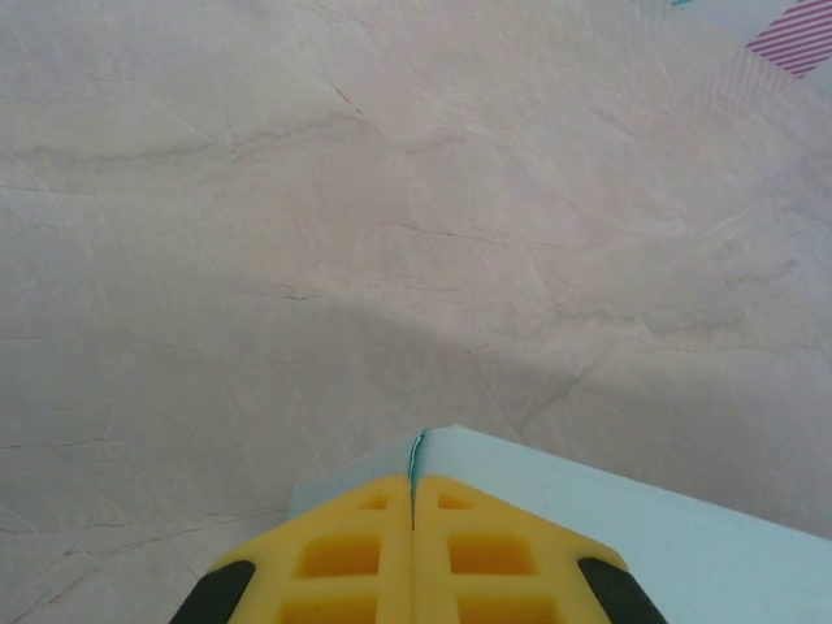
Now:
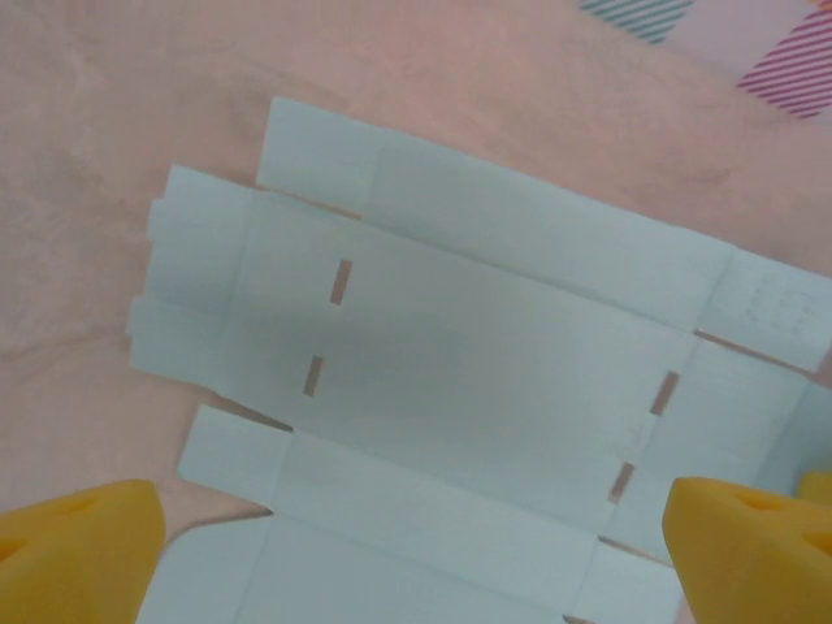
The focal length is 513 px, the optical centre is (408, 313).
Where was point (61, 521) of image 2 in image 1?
on the gripper
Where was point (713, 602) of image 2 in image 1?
on the gripper
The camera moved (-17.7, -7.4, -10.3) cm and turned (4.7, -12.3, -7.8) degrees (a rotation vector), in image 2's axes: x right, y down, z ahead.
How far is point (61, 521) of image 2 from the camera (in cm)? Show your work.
Same point in image 1: it moves with the camera, so can't triangulate
Depth by eye ≈ 7.4 cm
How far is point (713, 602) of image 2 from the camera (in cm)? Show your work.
Same point in image 1: it moves with the camera, so can't triangulate
Depth by eye ≈ 8.1 cm
